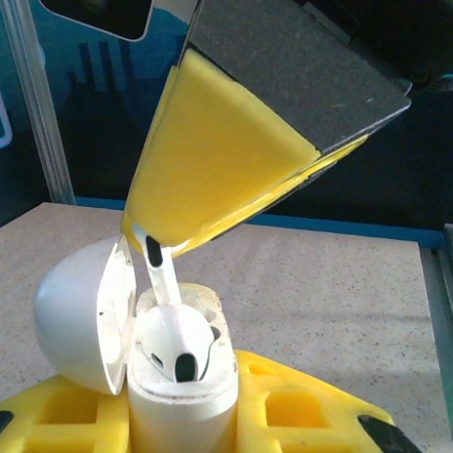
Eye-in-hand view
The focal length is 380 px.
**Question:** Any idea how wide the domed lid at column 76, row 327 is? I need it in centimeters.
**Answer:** 1.9 cm

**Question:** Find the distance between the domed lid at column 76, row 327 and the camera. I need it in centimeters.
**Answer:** 6.1 cm

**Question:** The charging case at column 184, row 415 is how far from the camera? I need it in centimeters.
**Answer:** 6.0 cm

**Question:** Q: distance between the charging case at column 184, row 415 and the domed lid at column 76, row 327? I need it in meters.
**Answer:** 0.022 m

